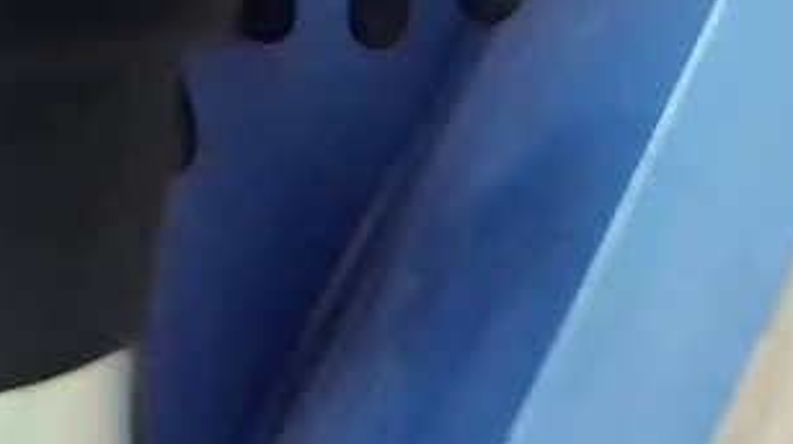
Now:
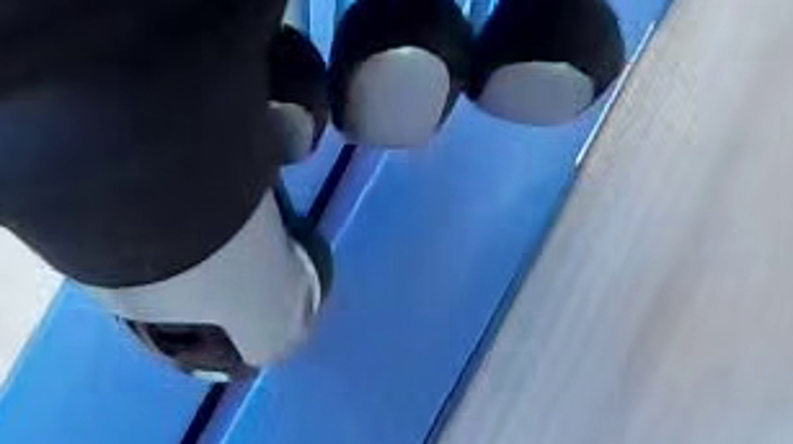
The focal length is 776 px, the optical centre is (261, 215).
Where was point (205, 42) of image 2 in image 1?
on the gripper
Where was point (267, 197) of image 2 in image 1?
on the gripper
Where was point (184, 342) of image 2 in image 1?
on the gripper
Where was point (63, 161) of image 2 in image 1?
on the gripper
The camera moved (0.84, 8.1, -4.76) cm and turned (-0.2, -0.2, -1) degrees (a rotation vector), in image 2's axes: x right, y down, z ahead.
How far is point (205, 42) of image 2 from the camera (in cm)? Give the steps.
In image 1: it moves with the camera, so can't triangulate
Depth by eye ≈ 7.1 cm
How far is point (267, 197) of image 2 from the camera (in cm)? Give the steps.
In image 1: it moves with the camera, so can't triangulate
Depth by eye ≈ 9.9 cm
